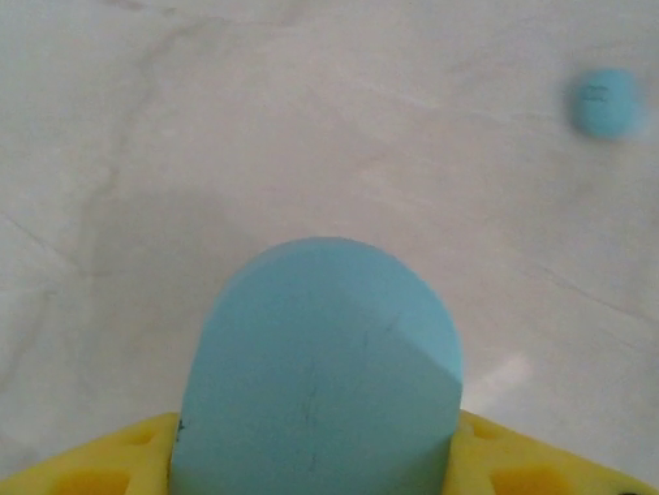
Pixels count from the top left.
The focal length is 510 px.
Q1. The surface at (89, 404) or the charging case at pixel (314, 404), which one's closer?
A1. The charging case at pixel (314, 404).

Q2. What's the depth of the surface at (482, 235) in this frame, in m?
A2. 0.16m.

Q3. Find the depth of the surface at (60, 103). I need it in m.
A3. 0.12m.

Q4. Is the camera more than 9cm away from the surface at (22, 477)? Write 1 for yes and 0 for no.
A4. 0

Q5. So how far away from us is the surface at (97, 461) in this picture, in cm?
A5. 7cm.

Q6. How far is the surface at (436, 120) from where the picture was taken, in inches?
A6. 6in.

